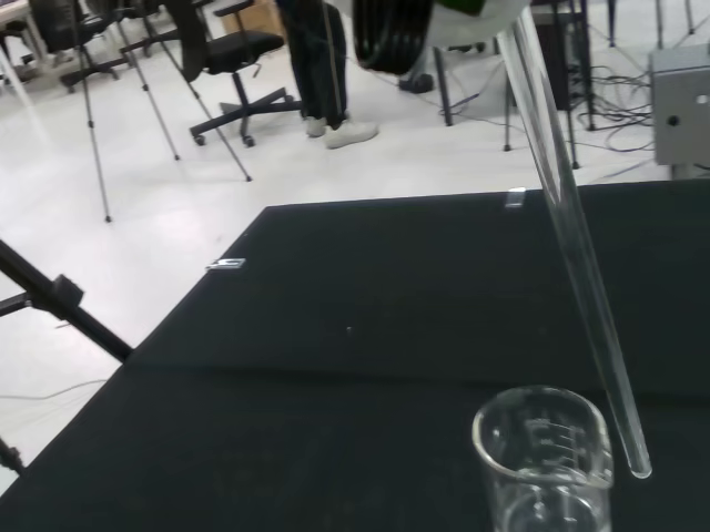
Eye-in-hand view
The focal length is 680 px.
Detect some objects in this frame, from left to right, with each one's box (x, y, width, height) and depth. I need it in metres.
1. black tripod: [0, 241, 132, 233], 0.673 m
2. black office chair: [164, 0, 138, 147], 3.243 m
3. clear glass beaker: [473, 387, 140, 145], 0.406 m
4. gray metal box: [651, 44, 59, 121], 1.991 m

